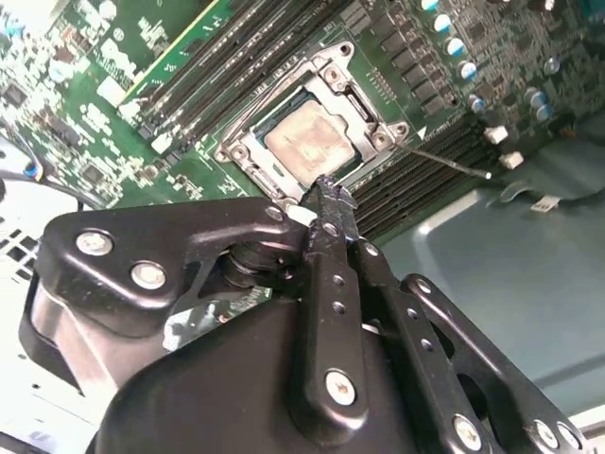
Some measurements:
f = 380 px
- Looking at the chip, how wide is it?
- Around 42 mm
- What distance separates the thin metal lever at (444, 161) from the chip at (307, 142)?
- Around 84 mm
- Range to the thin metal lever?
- Around 225 mm
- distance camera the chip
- Around 218 mm
